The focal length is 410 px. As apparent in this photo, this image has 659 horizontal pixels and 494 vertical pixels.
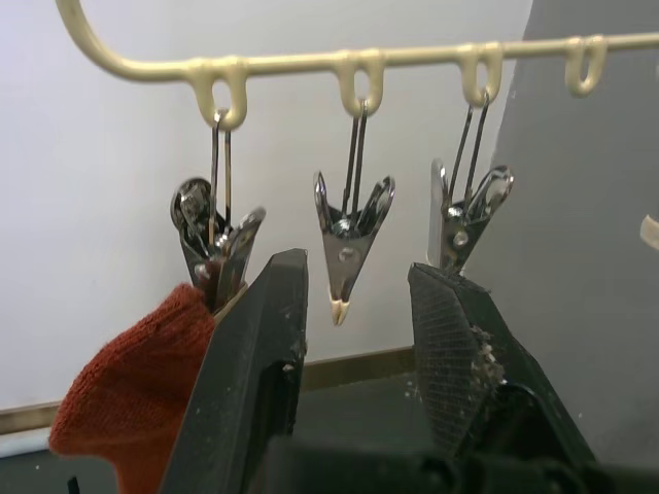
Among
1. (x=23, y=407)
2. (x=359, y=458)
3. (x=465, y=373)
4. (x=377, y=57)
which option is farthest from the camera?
(x=23, y=407)

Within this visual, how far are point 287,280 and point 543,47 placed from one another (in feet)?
0.600

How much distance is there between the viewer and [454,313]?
0.078m

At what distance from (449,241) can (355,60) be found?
0.110 metres

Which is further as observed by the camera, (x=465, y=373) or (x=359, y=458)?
(x=465, y=373)

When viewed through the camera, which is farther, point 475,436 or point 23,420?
point 23,420

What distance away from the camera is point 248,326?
0.231ft

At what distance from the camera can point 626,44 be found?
19.3cm

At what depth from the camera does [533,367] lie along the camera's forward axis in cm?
6.7

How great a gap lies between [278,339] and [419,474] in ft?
0.096

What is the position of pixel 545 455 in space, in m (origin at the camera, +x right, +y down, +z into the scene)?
(0.033, 0.032, 0.061)

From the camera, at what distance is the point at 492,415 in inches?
2.53

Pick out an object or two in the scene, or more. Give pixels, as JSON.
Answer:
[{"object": "pointed chrome clip", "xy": [349, 242]}]

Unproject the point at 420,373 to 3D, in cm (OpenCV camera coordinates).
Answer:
(2.0, 2.8, 8.9)

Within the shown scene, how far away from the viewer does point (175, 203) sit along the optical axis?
149 mm

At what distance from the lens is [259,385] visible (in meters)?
0.061

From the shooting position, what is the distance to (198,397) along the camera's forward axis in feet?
0.204

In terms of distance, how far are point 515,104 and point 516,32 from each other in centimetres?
11.3
